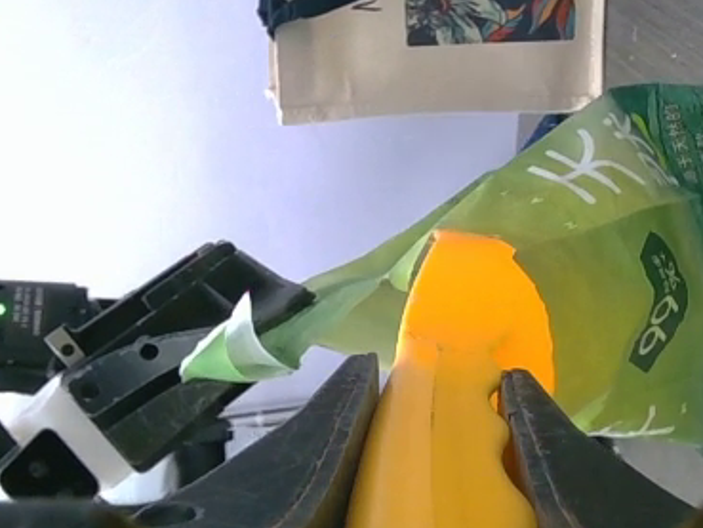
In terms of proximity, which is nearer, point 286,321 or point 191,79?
point 286,321

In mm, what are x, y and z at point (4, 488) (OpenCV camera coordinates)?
(-152, 100, 350)

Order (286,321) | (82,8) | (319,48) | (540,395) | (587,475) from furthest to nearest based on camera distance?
(82,8) → (319,48) → (286,321) → (540,395) → (587,475)

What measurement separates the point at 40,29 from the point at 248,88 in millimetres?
206

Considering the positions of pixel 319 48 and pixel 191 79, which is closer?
pixel 319 48

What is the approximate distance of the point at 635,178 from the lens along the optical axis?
0.24 metres

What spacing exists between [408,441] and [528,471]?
2.1cm

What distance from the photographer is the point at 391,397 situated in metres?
0.12

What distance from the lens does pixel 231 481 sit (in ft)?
0.28

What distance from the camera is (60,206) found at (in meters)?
0.89

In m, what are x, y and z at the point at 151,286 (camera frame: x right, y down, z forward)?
(-0.098, 0.012, 0.388)

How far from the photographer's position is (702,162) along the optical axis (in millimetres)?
249

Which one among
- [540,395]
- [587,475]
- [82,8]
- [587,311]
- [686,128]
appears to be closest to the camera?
[587,475]

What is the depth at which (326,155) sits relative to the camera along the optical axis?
90.0 cm

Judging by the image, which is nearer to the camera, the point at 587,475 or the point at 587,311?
the point at 587,475

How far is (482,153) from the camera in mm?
926

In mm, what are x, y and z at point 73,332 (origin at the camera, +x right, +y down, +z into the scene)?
(-135, 34, 387)

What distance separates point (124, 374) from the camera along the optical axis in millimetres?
358

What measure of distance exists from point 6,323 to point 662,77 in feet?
1.40

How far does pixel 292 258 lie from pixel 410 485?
0.88 metres

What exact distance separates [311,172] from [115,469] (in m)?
0.58

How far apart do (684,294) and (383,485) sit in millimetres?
180

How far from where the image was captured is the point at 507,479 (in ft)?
0.31
